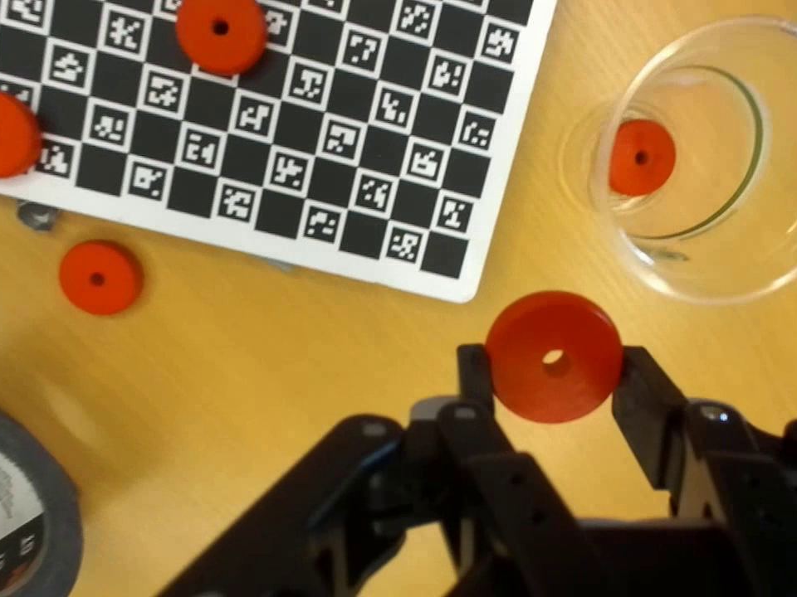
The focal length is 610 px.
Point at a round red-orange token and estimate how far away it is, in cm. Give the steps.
Location: (553, 342)
Opposite edges: (543, 293), (568, 420)
Size in pixels = sqrt((568 - 543)^2 + (420 - 293)^2) = 129 px
Physical size ≈ 3.5 cm
Distance = focal length * physical size / size in pixels = 610 * 3.5 / 129 = 16.6 cm
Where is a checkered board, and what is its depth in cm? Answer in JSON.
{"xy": [320, 162], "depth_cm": 28.1}
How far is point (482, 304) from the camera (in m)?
0.325
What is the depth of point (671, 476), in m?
0.133
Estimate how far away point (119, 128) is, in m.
0.270
